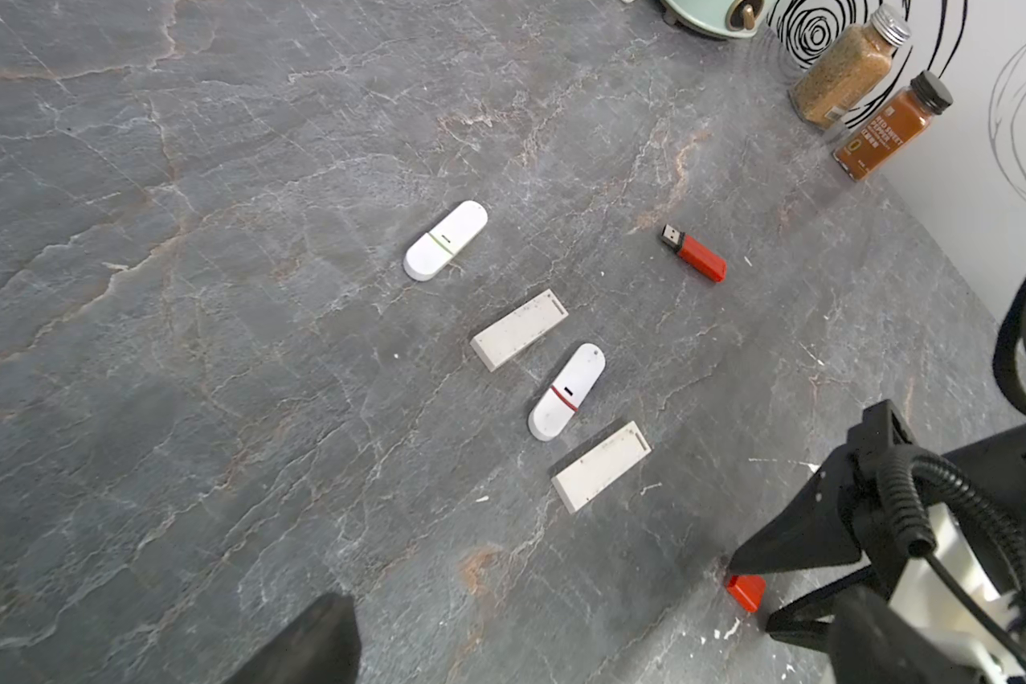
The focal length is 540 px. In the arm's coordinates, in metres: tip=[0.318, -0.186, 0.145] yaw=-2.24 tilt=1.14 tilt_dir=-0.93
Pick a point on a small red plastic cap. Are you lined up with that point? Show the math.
Small red plastic cap: at (744, 587)
Spot straight below the gripper: (405, 660)
Error right in the image: about 0.162 m
Error up in the image: about 0.034 m
Image right, in the arm's axes = (cos(yaw), sin(yaw)) = (cos(-2.24), sin(-2.24)) = (-0.620, -0.784)
Image up, in the arm's axes = (-sin(yaw), cos(yaw)) = (0.784, -0.620)
Move = error right * image right + error up * image up = 0.162 * (-0.620, -0.784) + 0.034 * (0.784, -0.620) = (-0.074, -0.148) m
Goal = tip + move = (0.318, -0.186) + (-0.074, -0.148) = (0.244, -0.334) m
Length of the move = sqrt((-0.074)^2 + (-0.148)^2) = 0.165 m
Lined up (within 0.02 m)? 0.165 >= 0.02, so no
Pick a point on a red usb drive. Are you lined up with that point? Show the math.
Red usb drive: at (706, 261)
Spot straight below the gripper: (405, 660)
Error right in the image: about 0.164 m
Error up in the image: about 0.229 m
Image right, in the arm's axes = (cos(yaw), sin(yaw)) = (cos(-2.24), sin(-2.24)) = (-0.620, -0.784)
Image up, in the arm's axes = (-sin(yaw), cos(yaw)) = (0.784, -0.620)
Move = error right * image right + error up * image up = 0.164 * (-0.620, -0.784) + 0.229 * (0.784, -0.620) = (0.078, -0.271) m
Goal = tip + move = (0.318, -0.186) + (0.078, -0.271) = (0.396, -0.457) m
Length of the move = sqrt(0.078^2 + (-0.271)^2) = 0.282 m
Lined up (within 0.02 m)? 0.282 >= 0.02, so no
